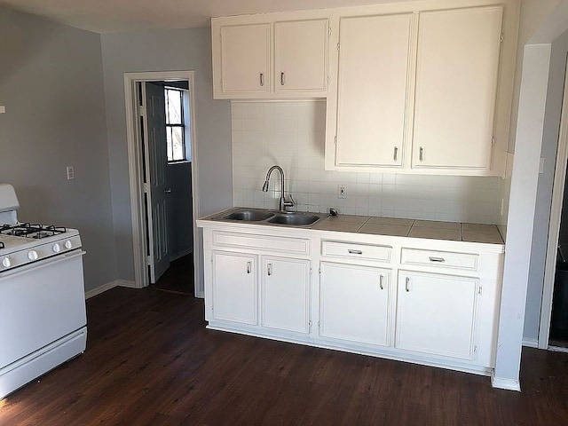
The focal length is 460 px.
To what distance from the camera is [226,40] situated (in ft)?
11.3

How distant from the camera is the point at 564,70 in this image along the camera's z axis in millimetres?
3018

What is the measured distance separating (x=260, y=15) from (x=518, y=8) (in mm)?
1678

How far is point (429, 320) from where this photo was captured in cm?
302

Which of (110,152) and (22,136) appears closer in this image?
(22,136)

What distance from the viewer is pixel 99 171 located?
170 inches

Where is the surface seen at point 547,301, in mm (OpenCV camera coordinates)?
(1863, 625, 3287)

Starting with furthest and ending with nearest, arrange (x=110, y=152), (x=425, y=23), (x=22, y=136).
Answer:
(x=110, y=152), (x=22, y=136), (x=425, y=23)

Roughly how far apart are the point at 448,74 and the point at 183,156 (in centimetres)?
350

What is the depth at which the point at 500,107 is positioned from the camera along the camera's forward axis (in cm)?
291

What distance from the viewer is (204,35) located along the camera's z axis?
12.8 ft

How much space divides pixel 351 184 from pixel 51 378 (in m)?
2.49

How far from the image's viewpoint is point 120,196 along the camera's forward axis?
4.45 metres

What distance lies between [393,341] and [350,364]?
331 mm

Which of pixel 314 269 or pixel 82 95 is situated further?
pixel 82 95

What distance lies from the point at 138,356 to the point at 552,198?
304 centimetres

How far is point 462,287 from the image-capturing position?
291 centimetres

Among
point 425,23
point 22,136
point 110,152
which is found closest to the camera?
point 425,23

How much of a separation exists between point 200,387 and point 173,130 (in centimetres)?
337

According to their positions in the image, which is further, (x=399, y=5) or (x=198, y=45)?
(x=198, y=45)

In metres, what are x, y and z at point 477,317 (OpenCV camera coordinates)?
(1.22, 0.65, 2.91)

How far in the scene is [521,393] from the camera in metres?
2.79

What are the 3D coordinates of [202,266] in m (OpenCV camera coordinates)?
(-0.75, 0.49, 4.27)
